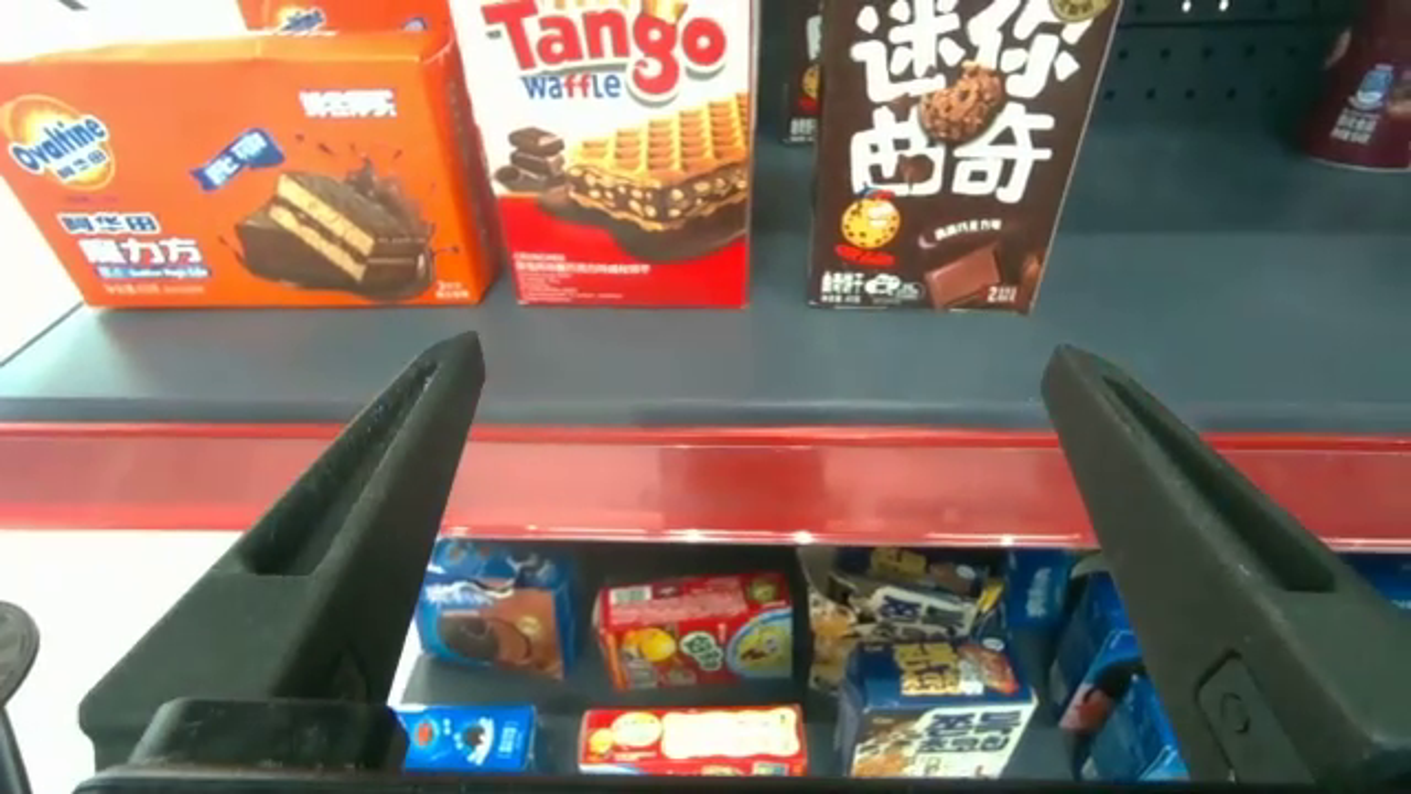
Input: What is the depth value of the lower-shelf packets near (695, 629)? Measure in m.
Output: Approximately 0.564 m.
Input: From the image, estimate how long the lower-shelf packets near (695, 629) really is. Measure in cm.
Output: Approximately 14.7 cm.
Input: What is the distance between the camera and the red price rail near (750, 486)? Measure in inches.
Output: Approximately 10.0 in.
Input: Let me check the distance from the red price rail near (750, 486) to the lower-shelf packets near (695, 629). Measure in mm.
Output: Approximately 343 mm.
